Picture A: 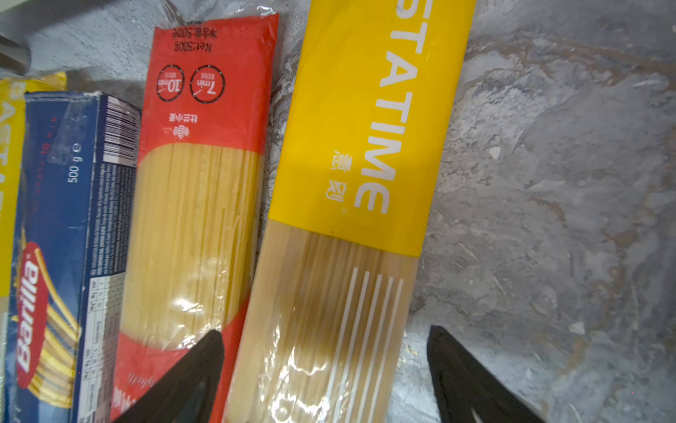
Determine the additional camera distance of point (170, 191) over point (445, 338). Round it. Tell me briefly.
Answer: 5 cm farther.
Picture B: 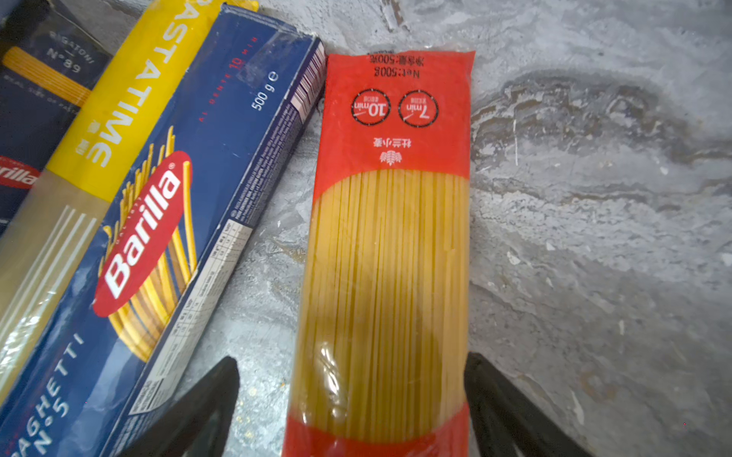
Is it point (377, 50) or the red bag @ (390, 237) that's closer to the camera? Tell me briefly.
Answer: Looks like the red bag @ (390, 237).
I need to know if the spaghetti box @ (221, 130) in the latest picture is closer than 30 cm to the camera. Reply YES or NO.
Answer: YES
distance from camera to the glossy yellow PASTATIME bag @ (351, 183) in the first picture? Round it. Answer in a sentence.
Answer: That's 11 cm.
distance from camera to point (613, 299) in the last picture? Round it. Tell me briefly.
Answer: Roughly 13 cm.
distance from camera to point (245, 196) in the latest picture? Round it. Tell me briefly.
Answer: About 14 cm from the camera.
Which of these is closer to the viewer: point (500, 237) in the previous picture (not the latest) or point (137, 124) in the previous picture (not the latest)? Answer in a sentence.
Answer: Point (500, 237) in the previous picture (not the latest) is closer.
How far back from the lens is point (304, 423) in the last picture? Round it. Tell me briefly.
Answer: Approximately 11 cm.
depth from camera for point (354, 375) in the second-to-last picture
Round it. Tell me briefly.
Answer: Looks like 11 cm.
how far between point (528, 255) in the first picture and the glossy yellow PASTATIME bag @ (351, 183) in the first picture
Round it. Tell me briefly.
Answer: Somewhere around 9 cm.
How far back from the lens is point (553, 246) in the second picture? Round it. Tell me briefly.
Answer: About 13 cm.
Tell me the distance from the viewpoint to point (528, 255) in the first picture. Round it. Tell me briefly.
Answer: Close to 12 cm.
